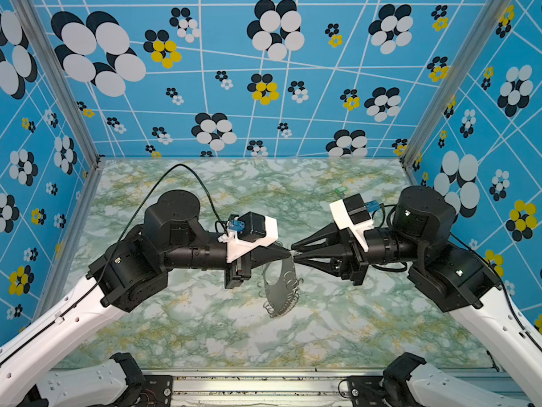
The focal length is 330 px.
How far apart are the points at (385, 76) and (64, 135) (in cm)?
102.8
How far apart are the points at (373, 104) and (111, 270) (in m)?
0.99
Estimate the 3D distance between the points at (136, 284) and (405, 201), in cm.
38.5
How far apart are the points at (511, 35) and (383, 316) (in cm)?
76.9
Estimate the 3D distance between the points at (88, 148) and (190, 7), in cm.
62.3
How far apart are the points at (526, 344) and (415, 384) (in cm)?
27.2
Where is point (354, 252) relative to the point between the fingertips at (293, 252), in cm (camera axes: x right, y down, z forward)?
8.4, -0.9, -4.1
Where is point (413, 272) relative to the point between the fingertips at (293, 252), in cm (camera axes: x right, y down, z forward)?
16.4, 1.8, -5.6
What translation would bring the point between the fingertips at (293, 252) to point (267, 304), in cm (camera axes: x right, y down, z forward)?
-2.9, 12.8, 12.2
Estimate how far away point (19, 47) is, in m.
0.84
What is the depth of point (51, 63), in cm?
93.8
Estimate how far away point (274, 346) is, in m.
0.82
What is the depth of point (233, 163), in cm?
121.9
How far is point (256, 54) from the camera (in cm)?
96.0
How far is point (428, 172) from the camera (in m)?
1.15
